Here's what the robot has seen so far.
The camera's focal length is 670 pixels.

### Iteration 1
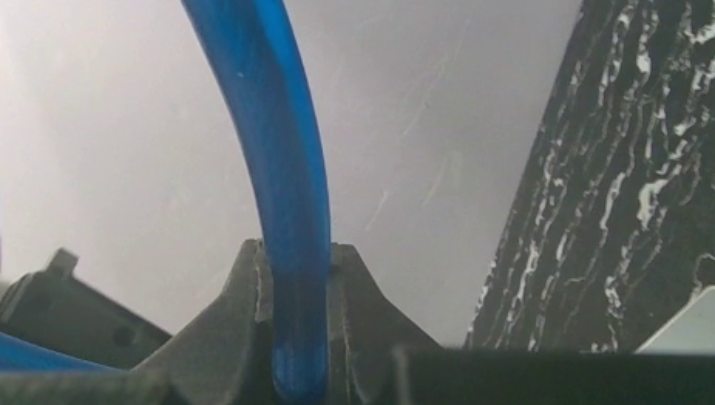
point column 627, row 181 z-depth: 59 centimeters.
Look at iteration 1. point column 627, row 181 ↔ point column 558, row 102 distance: 20 centimeters.

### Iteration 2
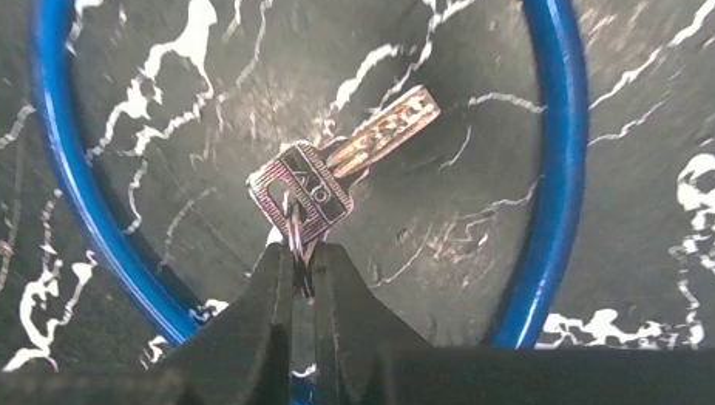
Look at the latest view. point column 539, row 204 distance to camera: 21 centimeters.
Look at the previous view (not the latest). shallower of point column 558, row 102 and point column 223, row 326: Point column 223, row 326.
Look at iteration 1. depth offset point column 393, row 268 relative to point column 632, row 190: 29 centimeters.
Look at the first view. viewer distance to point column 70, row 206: 80 centimeters.
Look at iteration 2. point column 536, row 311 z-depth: 21 centimeters.
